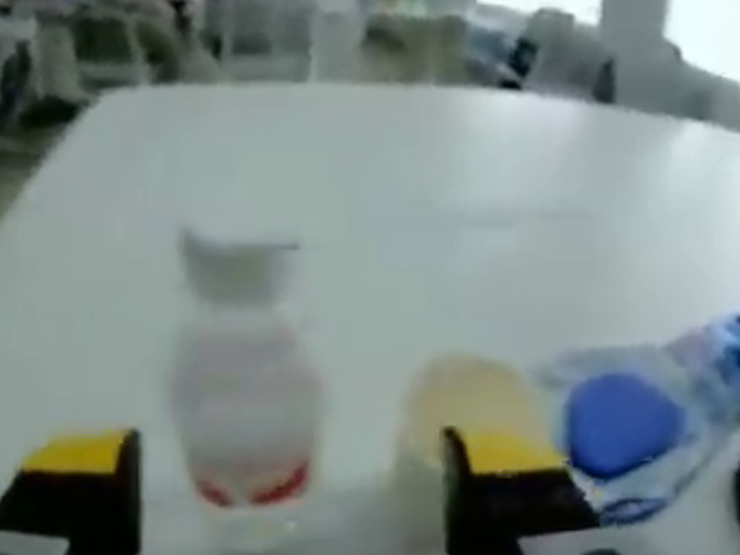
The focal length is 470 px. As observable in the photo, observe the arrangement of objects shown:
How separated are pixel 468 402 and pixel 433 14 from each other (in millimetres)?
3457

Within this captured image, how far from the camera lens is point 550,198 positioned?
0.584m

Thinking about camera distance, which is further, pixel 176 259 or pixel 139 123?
pixel 139 123

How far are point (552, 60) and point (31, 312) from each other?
2.448m

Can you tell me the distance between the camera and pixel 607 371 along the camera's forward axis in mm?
311

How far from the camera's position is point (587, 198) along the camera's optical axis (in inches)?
23.81

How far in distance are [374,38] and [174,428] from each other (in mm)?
3377

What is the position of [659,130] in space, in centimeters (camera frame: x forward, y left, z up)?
(108.7, -84.0, 38.1)

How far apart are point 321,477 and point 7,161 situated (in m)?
3.048

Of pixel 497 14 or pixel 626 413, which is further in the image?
pixel 497 14

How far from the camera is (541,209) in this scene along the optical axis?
550mm

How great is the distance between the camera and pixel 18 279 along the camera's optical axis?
0.320 meters

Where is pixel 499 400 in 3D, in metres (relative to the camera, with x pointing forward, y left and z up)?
(0.201, -0.060, -0.055)

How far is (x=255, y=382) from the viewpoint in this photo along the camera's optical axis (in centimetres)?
13.0

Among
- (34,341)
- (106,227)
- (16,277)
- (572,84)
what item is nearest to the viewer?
(34,341)

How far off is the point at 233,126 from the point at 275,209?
28.0 cm

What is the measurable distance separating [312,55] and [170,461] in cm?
223.5

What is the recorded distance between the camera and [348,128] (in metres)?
0.708

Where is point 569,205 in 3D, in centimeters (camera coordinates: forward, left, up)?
(57.4, -26.8, 8.9)

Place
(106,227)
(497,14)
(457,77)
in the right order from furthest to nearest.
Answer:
(497,14) → (457,77) → (106,227)

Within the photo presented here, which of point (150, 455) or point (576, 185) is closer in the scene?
point (150, 455)

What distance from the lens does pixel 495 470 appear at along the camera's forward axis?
81 mm

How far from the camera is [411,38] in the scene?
3067 millimetres
